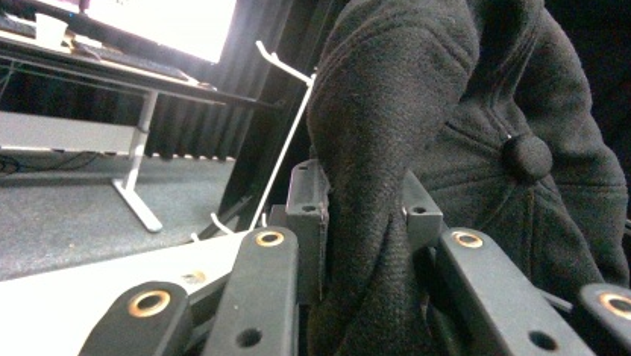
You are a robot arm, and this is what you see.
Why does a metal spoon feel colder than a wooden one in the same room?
Metal conducts heat away from your hand faster than wood does.
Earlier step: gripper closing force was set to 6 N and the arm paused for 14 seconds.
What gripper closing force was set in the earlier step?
6 N
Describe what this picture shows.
A gripper is holding a black cloth item above a white surface, with a desk and a grey floor in the background.
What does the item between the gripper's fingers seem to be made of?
It seems to be made of soft, dark woven or felt-like fabric.
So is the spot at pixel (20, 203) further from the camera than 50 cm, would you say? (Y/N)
Y
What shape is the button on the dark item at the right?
The button is round and domed.
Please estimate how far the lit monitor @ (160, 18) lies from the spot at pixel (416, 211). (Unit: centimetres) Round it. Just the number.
166
